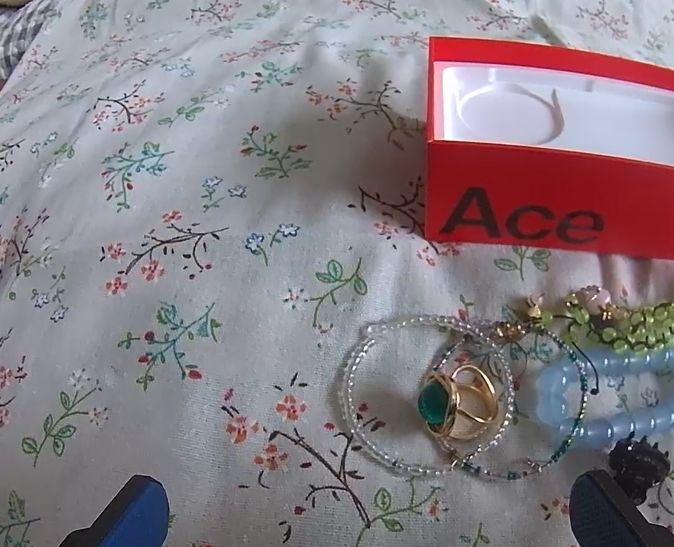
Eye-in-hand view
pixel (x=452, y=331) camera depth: 7 in.
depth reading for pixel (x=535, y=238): 8 in.
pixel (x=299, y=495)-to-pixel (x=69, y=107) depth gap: 7 in.
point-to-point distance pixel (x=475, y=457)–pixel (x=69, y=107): 15 in.
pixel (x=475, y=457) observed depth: 6 in.
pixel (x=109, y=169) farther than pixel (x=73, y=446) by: 4 in.
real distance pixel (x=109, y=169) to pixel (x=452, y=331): 8 in.
